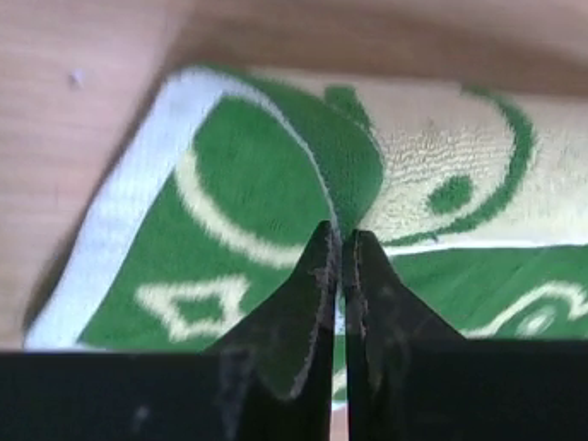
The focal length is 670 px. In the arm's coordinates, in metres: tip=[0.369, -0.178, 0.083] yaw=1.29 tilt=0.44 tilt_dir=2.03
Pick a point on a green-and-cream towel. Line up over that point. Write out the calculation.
Green-and-cream towel: at (539, 217)
Where the gripper would land: (328, 203)
Error right in the image ≈ 0.085 m
Error up in the image ≈ -0.049 m
Image right, in the arm's axes = (cos(yaw), sin(yaw)) = (cos(1.29), sin(1.29)) = (0.277, 0.961)
Image up, in the arm's axes = (-sin(yaw), cos(yaw)) = (-0.961, 0.277)
Move = error right × image right + error up × image up = 0.085 × (0.277, 0.961) + (-0.049) × (-0.961, 0.277) = (0.071, 0.068) m
New position = tip + move = (0.369, -0.178) + (0.071, 0.068) = (0.440, -0.110) m
Length of the move = √(0.071² + 0.068²) = 0.098 m
Already lined up (within 0.02 m)? 0.098 ≥ 0.02, so no
